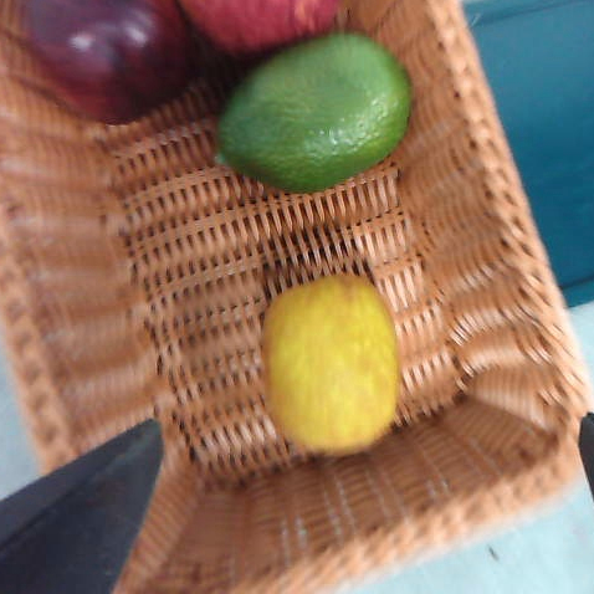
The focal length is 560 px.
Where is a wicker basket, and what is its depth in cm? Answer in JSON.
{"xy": [490, 310], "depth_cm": 23.4}
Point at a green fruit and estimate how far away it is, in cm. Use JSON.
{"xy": [315, 112], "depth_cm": 21.4}
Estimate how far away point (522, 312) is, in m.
0.22
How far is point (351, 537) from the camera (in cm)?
20.1
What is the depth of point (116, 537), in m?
0.10
